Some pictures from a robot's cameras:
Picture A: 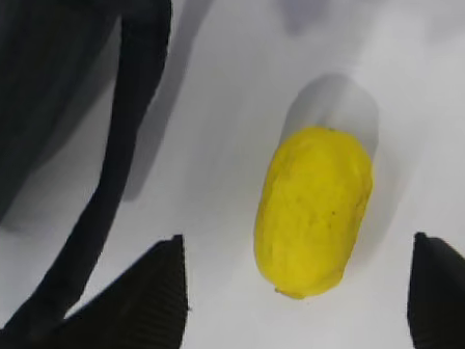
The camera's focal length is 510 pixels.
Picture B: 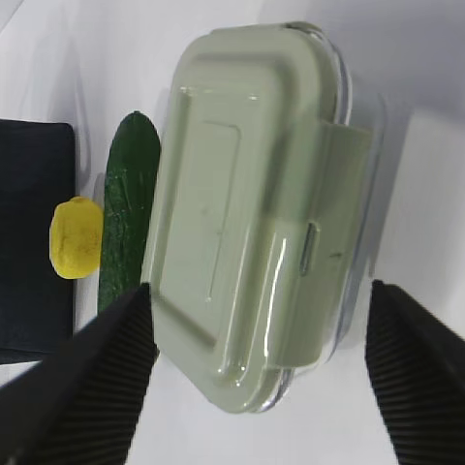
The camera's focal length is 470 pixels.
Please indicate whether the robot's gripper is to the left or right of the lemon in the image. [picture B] Right.
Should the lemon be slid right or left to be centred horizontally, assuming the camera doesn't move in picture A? Left.
